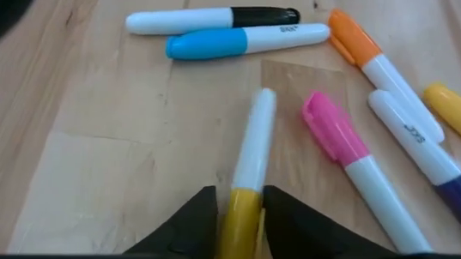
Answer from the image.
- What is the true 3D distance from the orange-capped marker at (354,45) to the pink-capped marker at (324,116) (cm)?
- About 4.7 centimeters
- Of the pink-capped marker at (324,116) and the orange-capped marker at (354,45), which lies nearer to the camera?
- The pink-capped marker
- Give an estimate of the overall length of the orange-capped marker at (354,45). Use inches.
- About 2.9 inches
